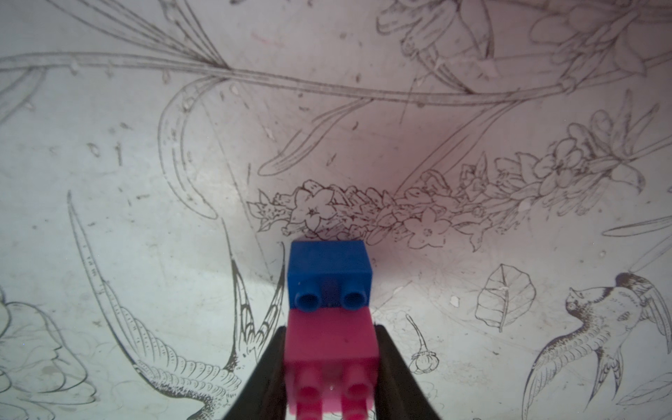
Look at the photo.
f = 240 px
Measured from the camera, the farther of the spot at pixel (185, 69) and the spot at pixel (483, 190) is the spot at pixel (483, 190).
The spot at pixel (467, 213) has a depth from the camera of 10 centimeters.
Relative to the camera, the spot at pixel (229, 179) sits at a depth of 9 centimeters.
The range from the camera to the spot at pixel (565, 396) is 18 centimeters.
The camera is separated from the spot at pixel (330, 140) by 9 centimeters.
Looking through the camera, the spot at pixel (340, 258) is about 9 centimeters away.
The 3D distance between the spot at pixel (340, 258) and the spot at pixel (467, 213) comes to 6 centimeters.
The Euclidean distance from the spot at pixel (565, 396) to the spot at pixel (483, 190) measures 20 centimeters.
